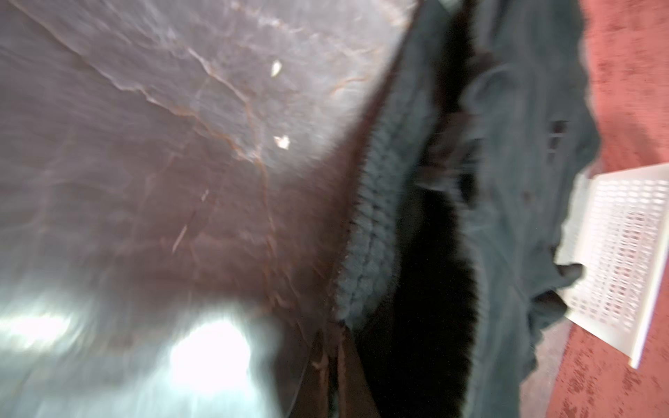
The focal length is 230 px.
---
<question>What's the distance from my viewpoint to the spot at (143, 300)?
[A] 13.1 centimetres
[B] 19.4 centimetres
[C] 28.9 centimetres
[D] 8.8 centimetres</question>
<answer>[D] 8.8 centimetres</answer>
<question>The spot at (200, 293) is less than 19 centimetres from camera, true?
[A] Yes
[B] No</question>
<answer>[A] Yes</answer>
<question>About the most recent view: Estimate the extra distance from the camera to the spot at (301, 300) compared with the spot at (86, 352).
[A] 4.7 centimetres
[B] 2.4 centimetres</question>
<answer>[A] 4.7 centimetres</answer>
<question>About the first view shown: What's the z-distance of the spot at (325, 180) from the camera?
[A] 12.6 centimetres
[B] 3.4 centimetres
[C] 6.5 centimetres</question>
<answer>[A] 12.6 centimetres</answer>
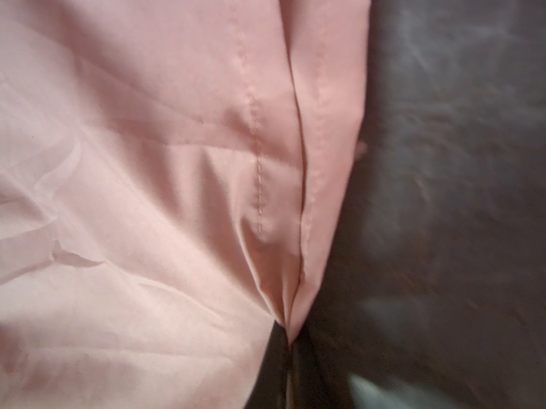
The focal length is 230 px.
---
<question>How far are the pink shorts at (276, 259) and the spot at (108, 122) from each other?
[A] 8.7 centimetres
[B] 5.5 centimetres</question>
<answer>[A] 8.7 centimetres</answer>
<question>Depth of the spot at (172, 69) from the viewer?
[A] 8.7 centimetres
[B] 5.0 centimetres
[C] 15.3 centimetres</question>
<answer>[A] 8.7 centimetres</answer>
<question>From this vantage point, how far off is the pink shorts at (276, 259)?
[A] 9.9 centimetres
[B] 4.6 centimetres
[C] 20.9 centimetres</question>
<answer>[A] 9.9 centimetres</answer>
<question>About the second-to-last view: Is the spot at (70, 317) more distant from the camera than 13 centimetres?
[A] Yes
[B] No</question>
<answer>[B] No</answer>
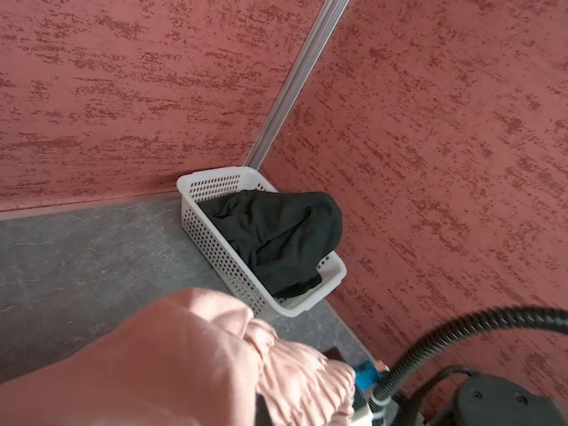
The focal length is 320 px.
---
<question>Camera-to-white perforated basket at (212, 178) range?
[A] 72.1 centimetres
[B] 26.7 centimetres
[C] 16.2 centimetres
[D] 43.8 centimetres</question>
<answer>[A] 72.1 centimetres</answer>
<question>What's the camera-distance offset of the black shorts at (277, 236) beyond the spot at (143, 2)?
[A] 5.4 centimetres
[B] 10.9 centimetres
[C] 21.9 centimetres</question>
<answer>[C] 21.9 centimetres</answer>
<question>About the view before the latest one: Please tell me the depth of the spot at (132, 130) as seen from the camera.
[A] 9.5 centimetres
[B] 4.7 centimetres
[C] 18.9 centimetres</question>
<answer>[A] 9.5 centimetres</answer>
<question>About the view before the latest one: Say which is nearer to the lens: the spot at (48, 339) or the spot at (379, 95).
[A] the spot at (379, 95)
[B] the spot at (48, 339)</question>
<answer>[A] the spot at (379, 95)</answer>
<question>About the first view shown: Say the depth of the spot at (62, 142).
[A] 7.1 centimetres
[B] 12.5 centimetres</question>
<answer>[A] 7.1 centimetres</answer>
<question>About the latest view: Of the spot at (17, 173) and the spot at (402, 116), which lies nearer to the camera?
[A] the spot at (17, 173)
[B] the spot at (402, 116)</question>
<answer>[A] the spot at (17, 173)</answer>
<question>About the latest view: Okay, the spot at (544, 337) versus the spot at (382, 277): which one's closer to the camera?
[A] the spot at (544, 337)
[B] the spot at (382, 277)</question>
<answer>[A] the spot at (544, 337)</answer>
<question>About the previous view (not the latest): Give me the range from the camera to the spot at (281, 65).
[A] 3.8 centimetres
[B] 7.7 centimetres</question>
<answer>[B] 7.7 centimetres</answer>
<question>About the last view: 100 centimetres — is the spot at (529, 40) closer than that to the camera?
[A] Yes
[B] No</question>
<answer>[A] Yes</answer>
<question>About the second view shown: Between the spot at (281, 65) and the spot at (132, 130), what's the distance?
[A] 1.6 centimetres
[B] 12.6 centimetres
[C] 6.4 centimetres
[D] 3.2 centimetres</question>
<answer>[C] 6.4 centimetres</answer>
